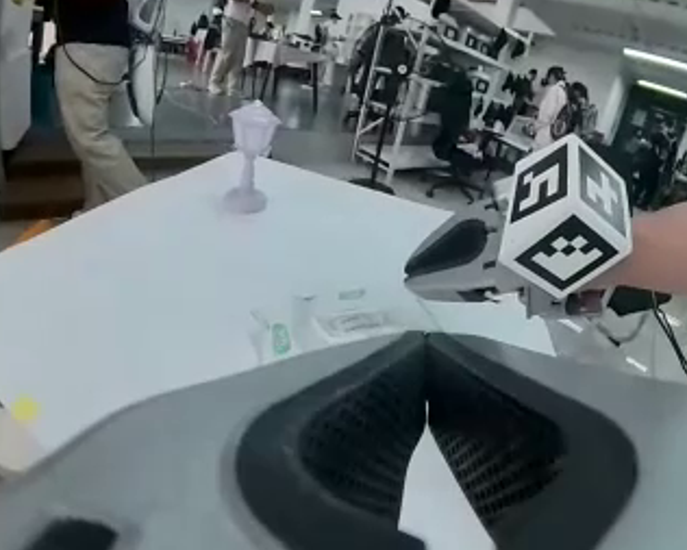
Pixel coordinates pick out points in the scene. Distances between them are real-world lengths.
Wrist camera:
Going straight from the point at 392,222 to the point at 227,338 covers 40.6 cm.
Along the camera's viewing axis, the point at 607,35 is 302.2 cm out.
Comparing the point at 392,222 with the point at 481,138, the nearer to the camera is the point at 392,222.
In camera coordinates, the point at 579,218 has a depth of 15.8 cm.
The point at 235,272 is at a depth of 45.5 cm.
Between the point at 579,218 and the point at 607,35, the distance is 587.3 cm.
